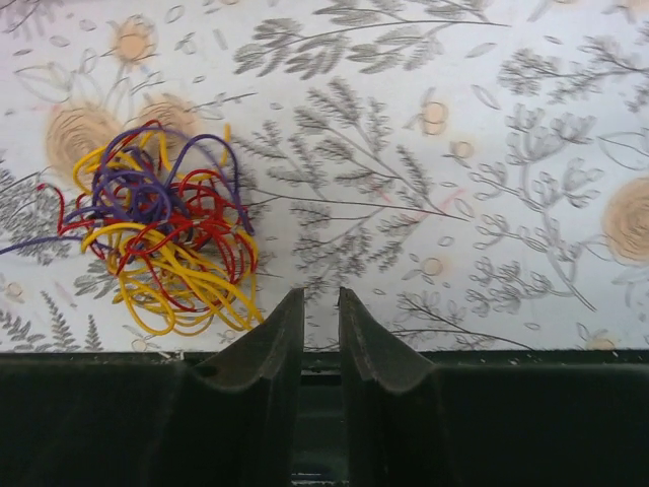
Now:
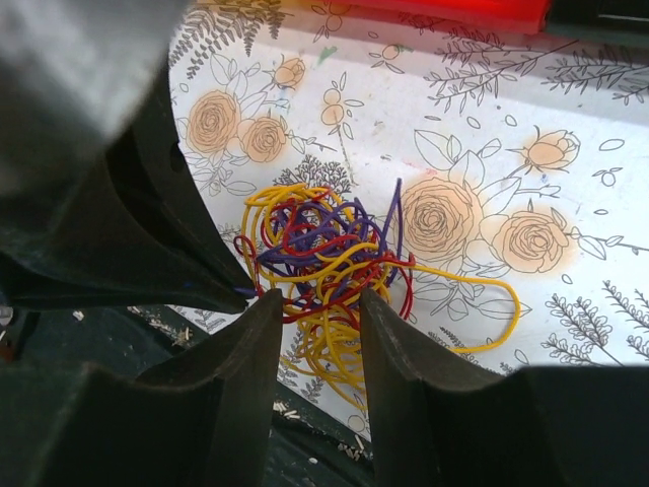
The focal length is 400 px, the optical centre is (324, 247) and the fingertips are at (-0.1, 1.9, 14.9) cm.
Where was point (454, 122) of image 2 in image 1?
[43, 48]
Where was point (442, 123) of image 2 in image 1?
[34, 53]
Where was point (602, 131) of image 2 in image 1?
[163, 3]
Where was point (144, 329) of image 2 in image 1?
out of view
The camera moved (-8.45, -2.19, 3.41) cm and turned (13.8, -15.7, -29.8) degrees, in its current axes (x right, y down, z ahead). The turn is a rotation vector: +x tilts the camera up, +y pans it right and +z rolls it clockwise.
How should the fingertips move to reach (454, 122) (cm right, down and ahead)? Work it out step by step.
In image 1: (43, 48)
Lens distortion: small
With the camera's turn undone = (43, 48) rotated by (-13.8, 15.7, 29.8) degrees = (281, 103)
Parallax in x = 281 - 454 = -173 px
Pixels from centre = 281 - 324 = -43 px
Depth = (focal length * move right - pixels from centre * move ahead) / parallax = (400 * (-8.45) - (-43) * 3.41) / (-173) = (-3380 - (-146.63)) / (-173) = -3233.37 / (-173) = 18.7 cm
Right of the camera = (x - centre x) * depth / focal length = (454 - 324) * 18.7 / 400 = 6.1 cm
Down from the camera = (y - centre y) * depth / focal length = (122 - 247) * 18.7 / 400 = -5.8 cm
From the fingertips = (right, down, depth) - fingertips = (6.1, -5.8, 18.7) - (-0.1, 1.9, 14.9) = (6.2, -7.7, 3.8) cm
Would the fingertips close on that exact spot? no
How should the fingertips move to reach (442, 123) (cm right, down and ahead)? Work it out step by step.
In image 1: (34, 53)
Lens distortion: small
With the camera's turn undone = (34, 53) rotated by (-13.8, 15.7, 29.8) degrees = (273, 104)
Parallax in x = 273 - 442 = -169 px
Pixels from centre = 273 - 324 = -51 px
Depth = (focal length * move right - pixels from centre * move ahead) / parallax = (400 * (-8.45) - (-51) * 3.41) / (-169) = (-3380 - (-173.91)) / (-169) = -3206.09 / (-169) = 19.0 cm
Right of the camera = (x - centre x) * depth / focal length = (442 - 324) * 19.0 / 400 = 5.6 cm
Down from the camera = (y - centre y) * depth / focal length = (123 - 247) * 19.0 / 400 = -5.9 cm
From the fingertips = (right, down, depth) - fingertips = (5.6, -5.9, 19.0) - (-0.1, 1.9, 14.9) = (5.7, -7.8, 4.1) cm
Would the fingertips close on that exact spot? no
